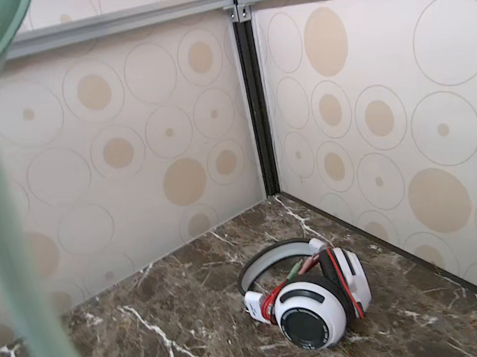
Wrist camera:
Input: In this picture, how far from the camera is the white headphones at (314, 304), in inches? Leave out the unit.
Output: 18.0
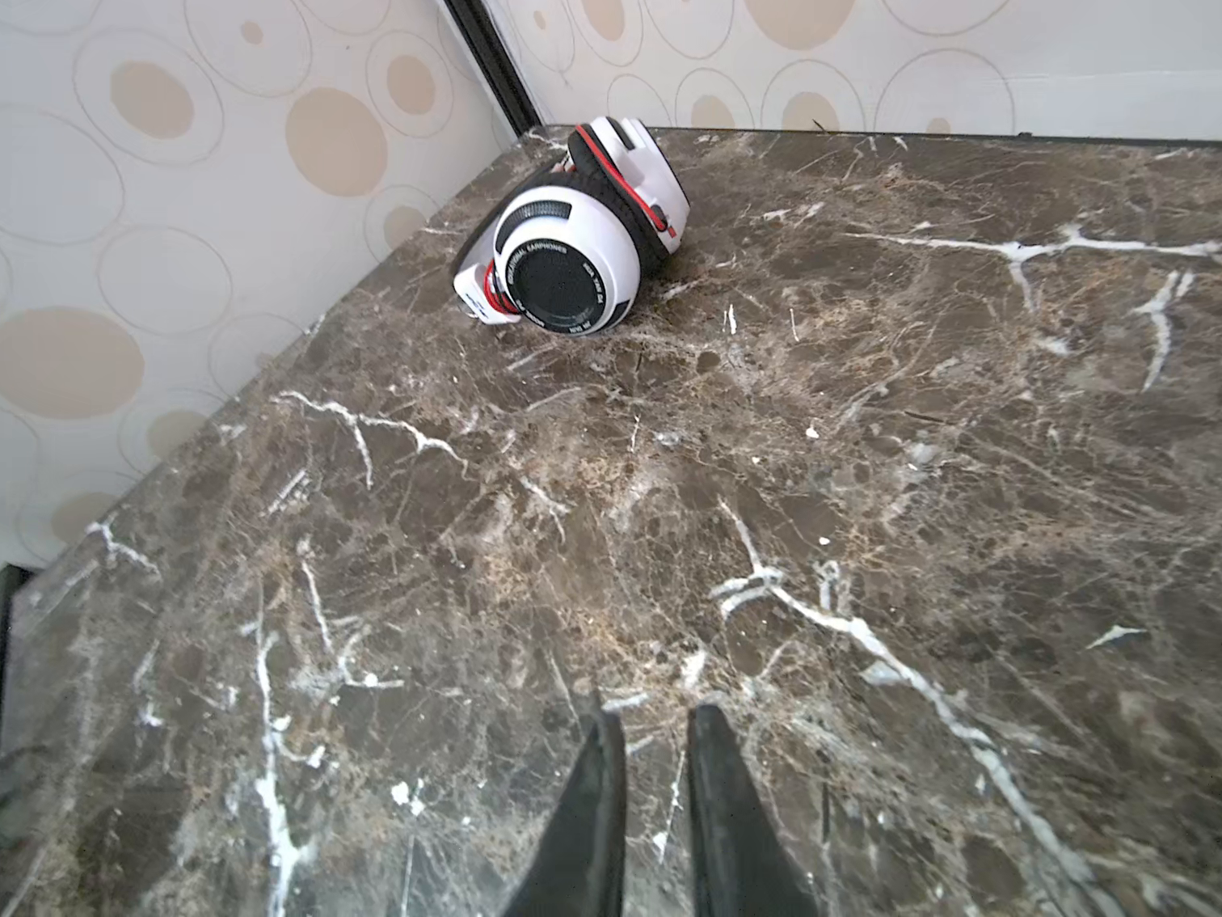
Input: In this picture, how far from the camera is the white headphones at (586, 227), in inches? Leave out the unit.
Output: 12.8
